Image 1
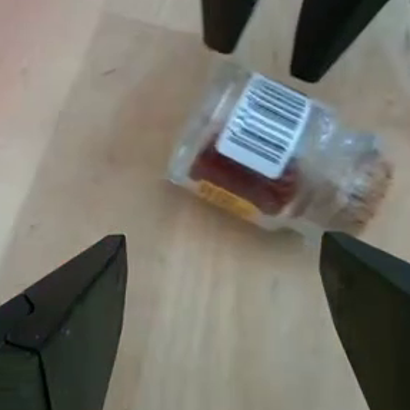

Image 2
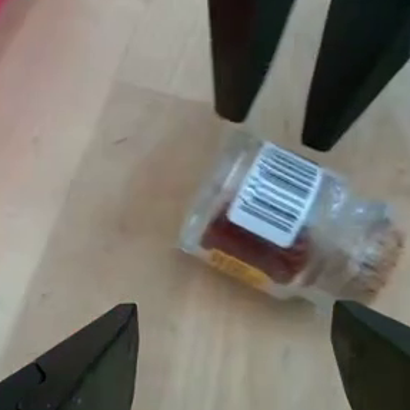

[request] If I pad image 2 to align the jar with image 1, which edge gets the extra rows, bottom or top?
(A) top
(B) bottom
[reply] B
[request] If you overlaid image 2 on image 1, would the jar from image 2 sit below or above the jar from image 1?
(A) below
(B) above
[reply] A
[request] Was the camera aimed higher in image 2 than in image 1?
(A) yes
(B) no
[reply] A
